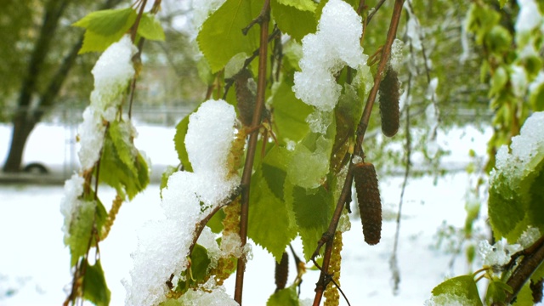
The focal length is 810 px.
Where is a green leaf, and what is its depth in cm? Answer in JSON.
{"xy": [270, 206], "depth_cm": 28.2}
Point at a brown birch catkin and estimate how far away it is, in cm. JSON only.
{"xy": [369, 201], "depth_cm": 25.4}
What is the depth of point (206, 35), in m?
0.293
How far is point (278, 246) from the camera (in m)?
0.285
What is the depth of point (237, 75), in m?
0.295
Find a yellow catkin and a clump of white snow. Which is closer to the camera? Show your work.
Yellow catkin: pixel (228, 229), depth ≈ 25.4 cm
Clump of white snow: pixel (104, 98), depth ≈ 33.6 cm
Depths: 25.4 < 33.6
Closer to the camera: yellow catkin
